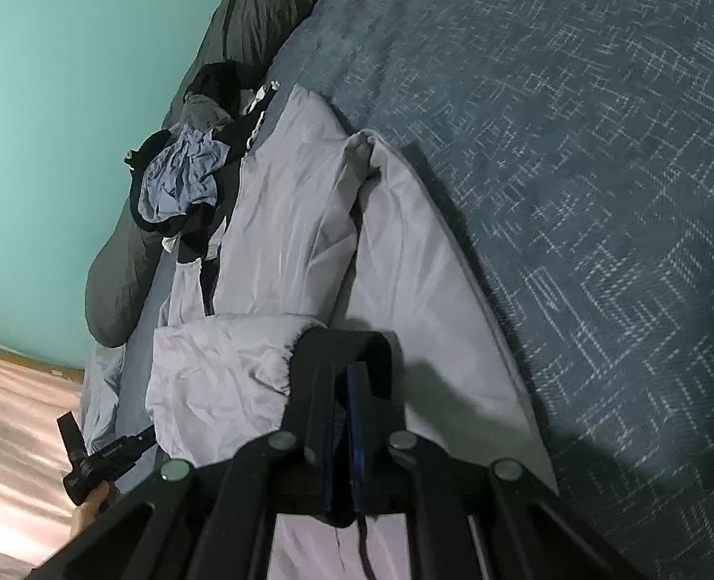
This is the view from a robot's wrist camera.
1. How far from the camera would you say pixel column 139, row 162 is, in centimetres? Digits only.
66.2
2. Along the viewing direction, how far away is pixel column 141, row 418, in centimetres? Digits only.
62.6
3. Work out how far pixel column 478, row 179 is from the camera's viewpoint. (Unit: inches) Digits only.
6.0
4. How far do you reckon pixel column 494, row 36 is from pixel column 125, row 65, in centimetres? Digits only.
112.8
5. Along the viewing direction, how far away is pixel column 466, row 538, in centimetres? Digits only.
5.0
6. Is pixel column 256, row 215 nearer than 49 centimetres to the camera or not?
yes
